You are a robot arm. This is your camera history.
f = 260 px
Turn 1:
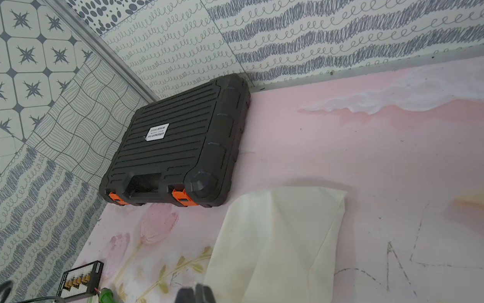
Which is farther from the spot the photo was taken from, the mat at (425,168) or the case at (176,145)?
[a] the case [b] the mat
[a] the case
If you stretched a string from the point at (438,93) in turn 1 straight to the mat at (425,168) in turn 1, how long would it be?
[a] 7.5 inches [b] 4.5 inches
[b] 4.5 inches
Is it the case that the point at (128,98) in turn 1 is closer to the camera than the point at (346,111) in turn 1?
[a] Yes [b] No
[b] No
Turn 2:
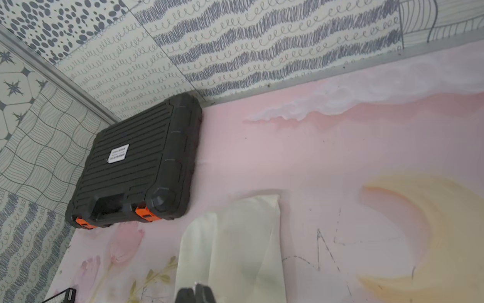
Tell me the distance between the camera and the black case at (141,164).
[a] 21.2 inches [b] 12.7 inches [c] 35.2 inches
[a] 21.2 inches
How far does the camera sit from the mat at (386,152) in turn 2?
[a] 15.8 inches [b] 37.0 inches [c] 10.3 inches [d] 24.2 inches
[a] 15.8 inches
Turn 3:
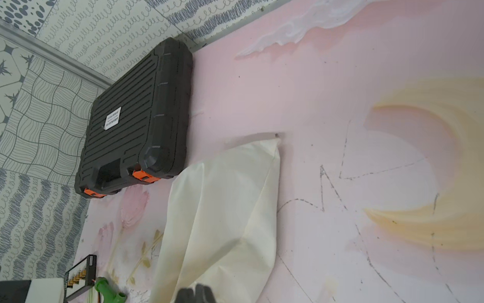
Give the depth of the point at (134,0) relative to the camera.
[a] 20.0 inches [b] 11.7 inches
[a] 20.0 inches
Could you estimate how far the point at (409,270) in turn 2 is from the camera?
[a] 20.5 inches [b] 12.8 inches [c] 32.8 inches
[b] 12.8 inches
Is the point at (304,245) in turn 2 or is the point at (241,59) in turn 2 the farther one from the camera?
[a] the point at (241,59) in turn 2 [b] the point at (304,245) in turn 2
[a] the point at (241,59) in turn 2
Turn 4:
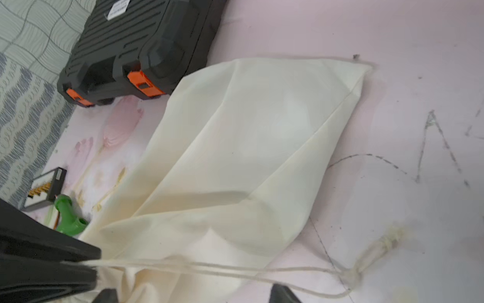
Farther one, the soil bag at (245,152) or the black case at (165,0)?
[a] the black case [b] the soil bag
[a] the black case
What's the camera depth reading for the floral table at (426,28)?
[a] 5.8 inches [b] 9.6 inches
[b] 9.6 inches
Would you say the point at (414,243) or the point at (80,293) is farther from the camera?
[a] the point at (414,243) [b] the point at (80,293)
[a] the point at (414,243)
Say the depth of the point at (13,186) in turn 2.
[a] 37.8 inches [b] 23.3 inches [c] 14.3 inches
[b] 23.3 inches
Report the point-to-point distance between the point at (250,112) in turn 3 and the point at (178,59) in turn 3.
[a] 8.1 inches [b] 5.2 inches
[a] 8.1 inches
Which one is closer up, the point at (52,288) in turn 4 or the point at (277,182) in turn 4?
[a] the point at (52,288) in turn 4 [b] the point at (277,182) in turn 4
[a] the point at (52,288) in turn 4
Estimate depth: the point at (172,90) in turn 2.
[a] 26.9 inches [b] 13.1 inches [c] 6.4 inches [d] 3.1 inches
[a] 26.9 inches
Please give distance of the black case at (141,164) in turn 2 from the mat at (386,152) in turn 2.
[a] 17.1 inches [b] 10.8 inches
[a] 17.1 inches
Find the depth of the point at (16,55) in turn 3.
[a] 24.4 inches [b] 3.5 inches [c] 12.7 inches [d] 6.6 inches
[a] 24.4 inches
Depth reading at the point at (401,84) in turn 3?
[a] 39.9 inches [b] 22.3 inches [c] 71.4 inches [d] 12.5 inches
[d] 12.5 inches
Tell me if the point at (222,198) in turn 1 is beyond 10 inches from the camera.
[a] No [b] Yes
[b] Yes
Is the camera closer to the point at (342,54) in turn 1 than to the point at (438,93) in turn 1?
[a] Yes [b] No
[b] No
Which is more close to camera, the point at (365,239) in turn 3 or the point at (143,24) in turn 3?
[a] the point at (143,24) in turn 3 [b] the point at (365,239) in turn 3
[b] the point at (365,239) in turn 3
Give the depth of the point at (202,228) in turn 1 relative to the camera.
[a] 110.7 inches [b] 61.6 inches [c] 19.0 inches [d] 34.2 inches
[c] 19.0 inches
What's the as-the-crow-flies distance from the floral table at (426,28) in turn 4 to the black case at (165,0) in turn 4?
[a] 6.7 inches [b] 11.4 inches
[b] 11.4 inches
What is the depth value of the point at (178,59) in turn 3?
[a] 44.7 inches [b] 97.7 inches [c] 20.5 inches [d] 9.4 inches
[c] 20.5 inches
